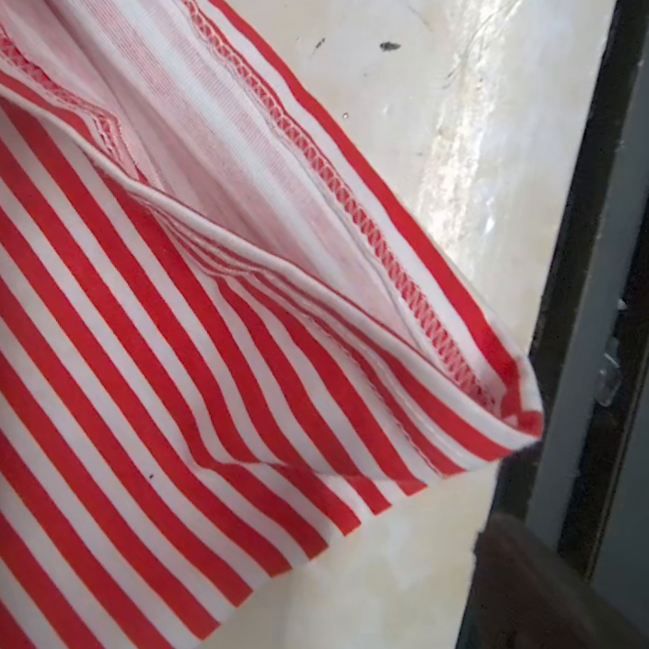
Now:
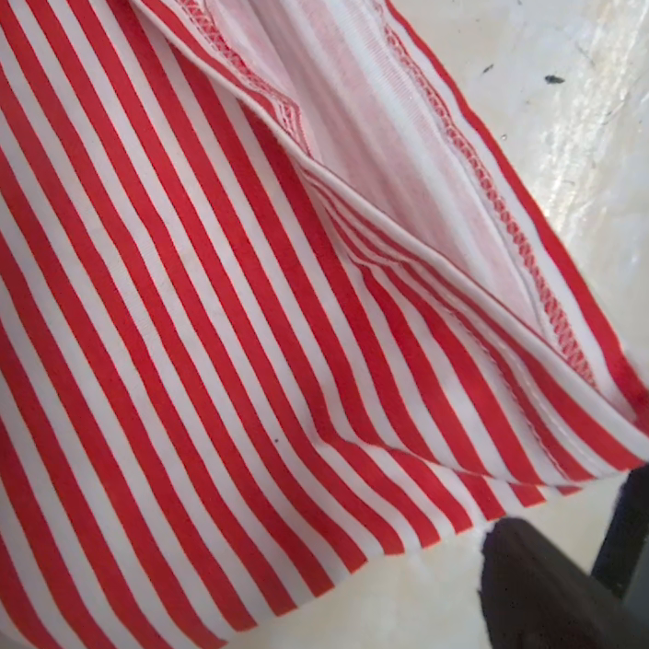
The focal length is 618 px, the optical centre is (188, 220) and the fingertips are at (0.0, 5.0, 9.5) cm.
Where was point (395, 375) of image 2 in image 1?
[263, 388]
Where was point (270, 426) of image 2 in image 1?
[142, 462]
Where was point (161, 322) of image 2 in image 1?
[1, 375]
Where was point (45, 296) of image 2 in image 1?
out of view
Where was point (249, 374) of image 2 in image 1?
[112, 412]
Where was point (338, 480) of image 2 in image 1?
[219, 505]
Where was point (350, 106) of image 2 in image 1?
[164, 114]
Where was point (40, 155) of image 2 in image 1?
out of view
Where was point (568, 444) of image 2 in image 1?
[435, 439]
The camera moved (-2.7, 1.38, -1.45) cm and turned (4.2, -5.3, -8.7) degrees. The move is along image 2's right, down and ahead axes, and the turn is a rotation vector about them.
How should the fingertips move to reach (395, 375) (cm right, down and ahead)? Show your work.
Match in image 1: (263, 388)
Lens distortion: small
With the camera's turn undone = (263, 388) rotated by (-4.2, 5.3, 8.7) degrees = (293, 455)
Shift in x = 293 - 395 = -102 px
Pixels from centre = 293 - 188 = 105 px
Depth = (focal length * move right - pixels from centre * move ahead) / shift = (618 * (-2.7) - 105 * (-1.45)) / (-102) = (-1668.6 - (-152.25)) / (-102) = -1516.35 / (-102) = 14.9 cm
Right of the camera ~ 5.0 cm
Down from the camera ~ 3.5 cm
Offset = (right, down, depth) - fingertips = (5.0, 3.5, 14.9) - (0.0, 5.0, 9.5) = (5.0, -1.5, 5.4) cm
Between the fingers? no
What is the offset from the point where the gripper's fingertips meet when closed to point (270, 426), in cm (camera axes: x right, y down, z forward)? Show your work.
Match in image 1: (142, 462)
Lens distortion: small
With the camera's turn undone = (142, 462) rotated by (-4.2, 5.3, 8.7) degrees = (158, 508)
Shift in x = 158 - 270 = -112 px
Pixels from centre = 158 - 188 = -30 px
Depth = (focal length * move right - pixels from centre * move ahead) / shift = (618 * (-2.7) - (-30) * (-1.45)) / (-112) = (-1668.6 - 43.5) / (-112) = -1712.1 / (-112) = 15.3 cm
Right of the camera ~ 2.0 cm
Down from the camera ~ 4.8 cm
Offset = (right, down, depth) - fingertips = (2.0, 4.8, 15.3) - (0.0, 5.0, 9.5) = (2.0, -0.2, 5.8) cm
Between the fingers? no
